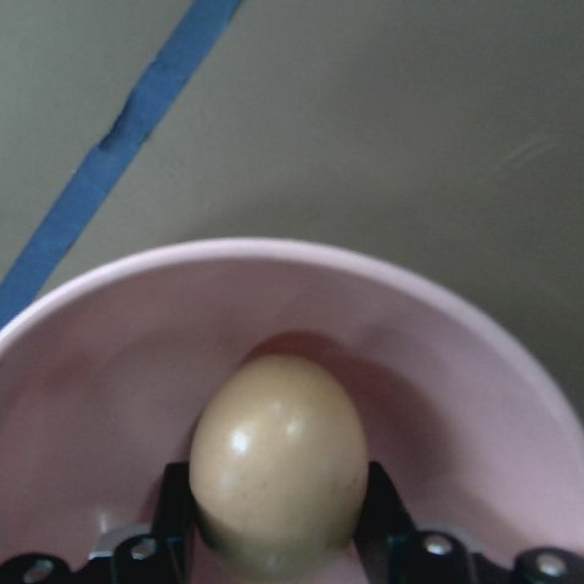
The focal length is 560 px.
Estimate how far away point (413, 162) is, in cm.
14.1
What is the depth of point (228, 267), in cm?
11.8
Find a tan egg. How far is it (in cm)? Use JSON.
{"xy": [279, 462], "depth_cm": 12.6}
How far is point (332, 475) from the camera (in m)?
0.13
